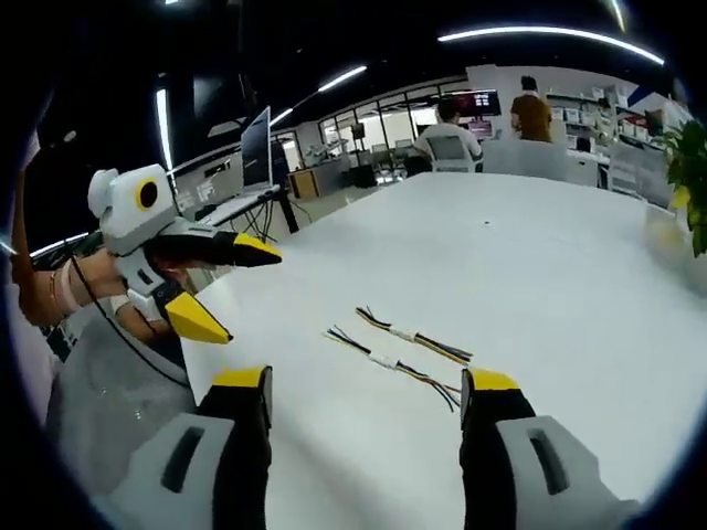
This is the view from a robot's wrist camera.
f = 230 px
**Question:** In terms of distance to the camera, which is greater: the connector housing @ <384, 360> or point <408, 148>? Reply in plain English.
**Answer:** Point <408, 148>, I'd say.

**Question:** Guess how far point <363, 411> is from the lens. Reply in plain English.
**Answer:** Around 18.3cm.

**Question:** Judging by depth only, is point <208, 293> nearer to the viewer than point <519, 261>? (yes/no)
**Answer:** no

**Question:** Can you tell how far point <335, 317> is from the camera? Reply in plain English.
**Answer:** Somewhere near 31.0cm.

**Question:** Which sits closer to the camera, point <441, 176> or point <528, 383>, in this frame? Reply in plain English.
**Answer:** Point <528, 383>, by the look of it.

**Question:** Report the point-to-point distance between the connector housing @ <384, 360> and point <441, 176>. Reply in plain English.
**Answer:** 98.2cm or so.

